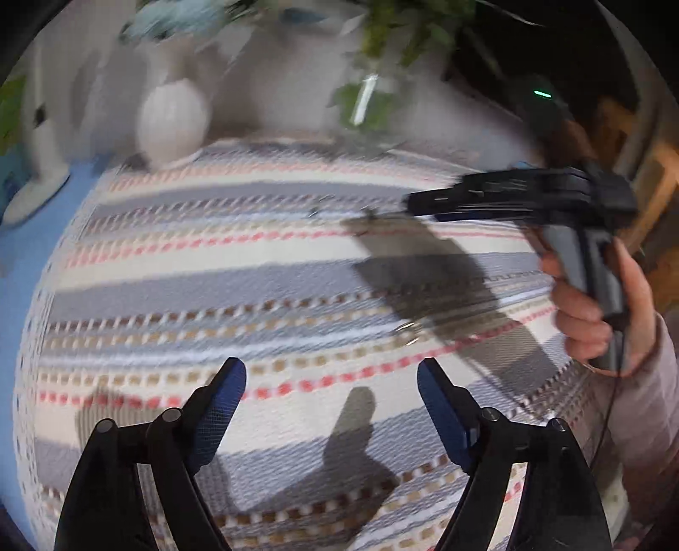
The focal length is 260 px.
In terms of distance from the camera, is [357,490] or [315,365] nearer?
[357,490]

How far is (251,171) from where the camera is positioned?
10.82 inches

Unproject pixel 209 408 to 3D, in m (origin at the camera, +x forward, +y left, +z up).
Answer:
(0.075, 0.042, -0.040)

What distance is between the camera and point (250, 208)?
0.230m

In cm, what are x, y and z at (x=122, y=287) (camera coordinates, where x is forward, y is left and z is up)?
(15.0, 15.9, 0.2)

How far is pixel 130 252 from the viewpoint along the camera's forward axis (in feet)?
0.557

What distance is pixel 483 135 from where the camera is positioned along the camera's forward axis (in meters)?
0.461

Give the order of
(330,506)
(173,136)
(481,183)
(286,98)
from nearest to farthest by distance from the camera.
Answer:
(330,506), (481,183), (173,136), (286,98)

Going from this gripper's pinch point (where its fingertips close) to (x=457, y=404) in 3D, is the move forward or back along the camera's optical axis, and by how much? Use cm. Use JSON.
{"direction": "back", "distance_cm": 5.4}

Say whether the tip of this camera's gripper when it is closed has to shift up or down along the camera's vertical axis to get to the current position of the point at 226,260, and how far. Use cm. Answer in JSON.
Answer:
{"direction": "up", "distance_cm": 5.7}

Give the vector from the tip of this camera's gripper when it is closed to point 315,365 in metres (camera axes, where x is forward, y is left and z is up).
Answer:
(0.020, 0.011, -0.010)

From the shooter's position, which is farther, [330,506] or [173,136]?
[173,136]

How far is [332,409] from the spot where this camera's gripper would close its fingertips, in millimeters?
33

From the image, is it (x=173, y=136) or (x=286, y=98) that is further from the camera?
(x=286, y=98)

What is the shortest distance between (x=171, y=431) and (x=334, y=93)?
1.427ft

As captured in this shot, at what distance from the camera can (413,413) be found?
0.142 metres

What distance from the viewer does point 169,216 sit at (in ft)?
0.669

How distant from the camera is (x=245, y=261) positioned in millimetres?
189

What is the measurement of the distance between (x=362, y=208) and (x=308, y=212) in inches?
2.38

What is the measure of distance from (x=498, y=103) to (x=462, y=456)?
0.503 meters

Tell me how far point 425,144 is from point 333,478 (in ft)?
1.848

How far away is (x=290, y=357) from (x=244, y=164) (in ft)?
0.820

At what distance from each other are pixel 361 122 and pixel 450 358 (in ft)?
1.083

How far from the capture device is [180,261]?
177mm

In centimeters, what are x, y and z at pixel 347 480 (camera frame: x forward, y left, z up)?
(11.1, -0.7, -10.0)

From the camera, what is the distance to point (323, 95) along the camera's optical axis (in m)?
0.345

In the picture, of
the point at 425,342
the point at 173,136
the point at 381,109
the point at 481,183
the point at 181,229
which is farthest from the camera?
the point at 381,109
